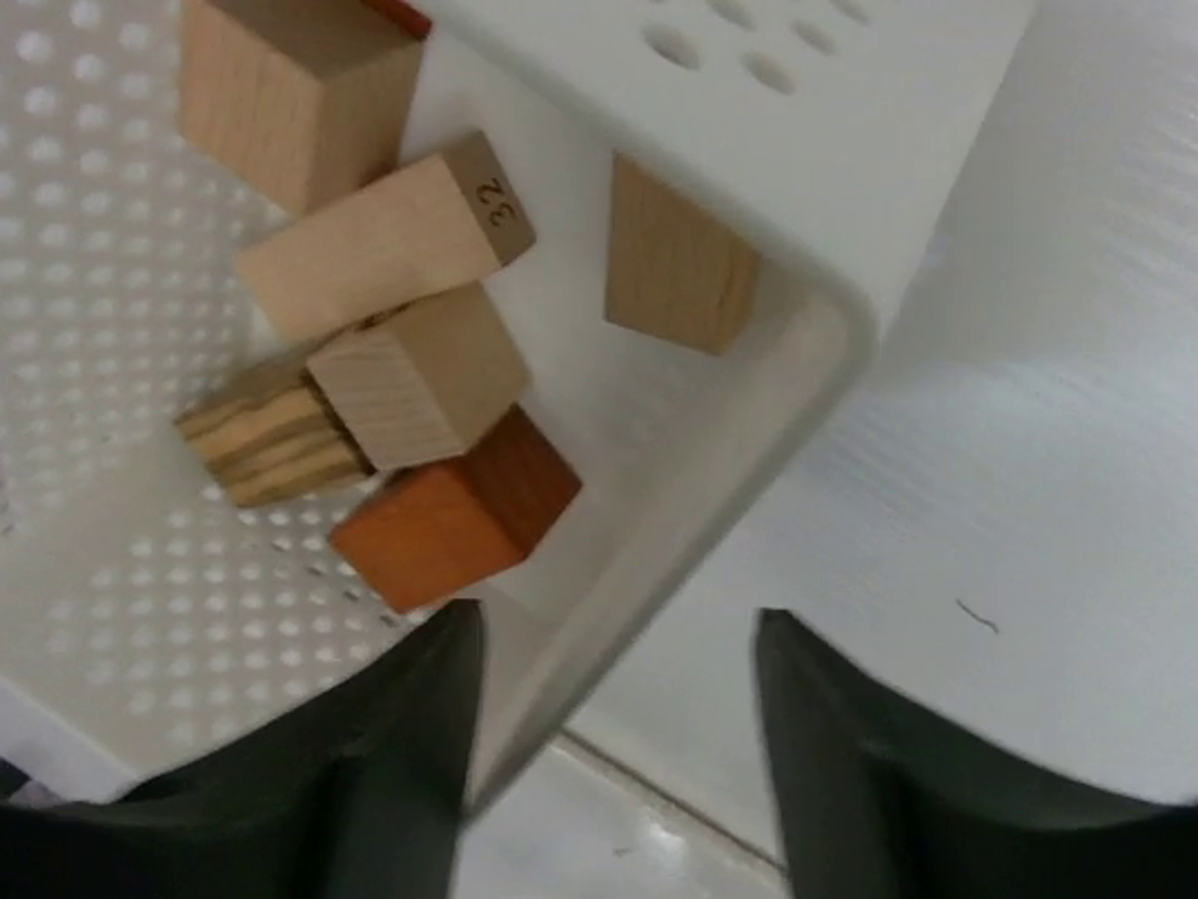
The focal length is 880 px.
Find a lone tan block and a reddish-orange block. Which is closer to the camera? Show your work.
Lone tan block: at (682, 281), depth ~ 15.6 cm
Reddish-orange block: at (459, 517), depth ~ 20.1 cm
Comparison: 15.6 < 20.1
Answer: lone tan block
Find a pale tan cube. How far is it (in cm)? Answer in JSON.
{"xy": [415, 374], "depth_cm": 18.3}
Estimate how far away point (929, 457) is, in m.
0.18
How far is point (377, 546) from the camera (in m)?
0.22
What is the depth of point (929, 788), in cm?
6.8
